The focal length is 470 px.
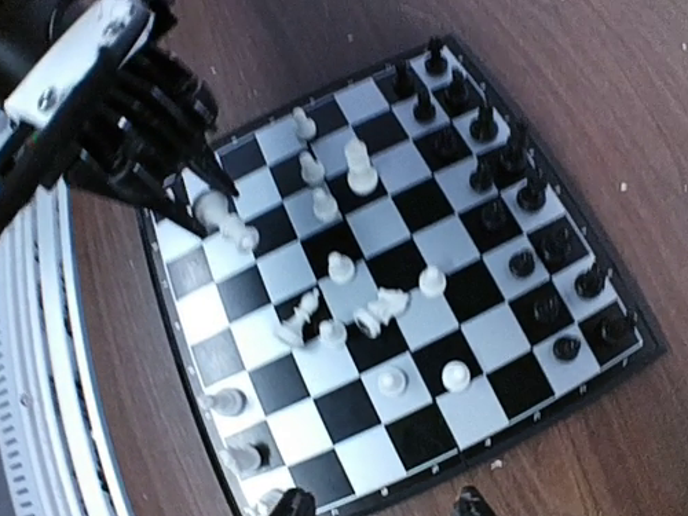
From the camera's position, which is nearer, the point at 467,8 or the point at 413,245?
the point at 413,245

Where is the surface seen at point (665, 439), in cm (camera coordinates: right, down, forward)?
(20.0, 11.5, 22.9)

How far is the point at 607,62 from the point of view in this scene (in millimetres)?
319

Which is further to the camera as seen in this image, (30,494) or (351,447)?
(30,494)

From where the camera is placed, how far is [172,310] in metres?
0.302

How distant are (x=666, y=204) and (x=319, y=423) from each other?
278mm

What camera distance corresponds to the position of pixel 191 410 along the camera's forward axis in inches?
10.97

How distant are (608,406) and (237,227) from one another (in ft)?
0.785

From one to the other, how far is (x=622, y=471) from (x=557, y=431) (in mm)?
52

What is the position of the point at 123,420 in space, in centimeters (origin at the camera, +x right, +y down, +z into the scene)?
(-16.2, 11.7, 30.2)

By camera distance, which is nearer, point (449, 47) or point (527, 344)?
point (527, 344)

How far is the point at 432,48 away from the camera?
0.998 feet

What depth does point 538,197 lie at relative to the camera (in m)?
0.268

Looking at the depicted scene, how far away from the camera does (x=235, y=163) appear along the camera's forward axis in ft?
1.081

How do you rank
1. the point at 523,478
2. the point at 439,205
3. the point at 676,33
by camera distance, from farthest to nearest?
the point at 676,33 > the point at 439,205 > the point at 523,478

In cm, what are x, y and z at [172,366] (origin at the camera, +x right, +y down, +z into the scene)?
(-12.0, 7.6, 30.7)

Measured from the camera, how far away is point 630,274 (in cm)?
26.6

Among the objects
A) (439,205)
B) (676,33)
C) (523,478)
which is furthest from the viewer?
(676,33)

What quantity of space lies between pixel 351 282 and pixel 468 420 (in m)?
0.107

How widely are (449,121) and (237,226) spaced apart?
0.168 m

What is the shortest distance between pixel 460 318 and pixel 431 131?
0.424ft

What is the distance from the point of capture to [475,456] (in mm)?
239

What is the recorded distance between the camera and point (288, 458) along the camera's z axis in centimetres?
25.8
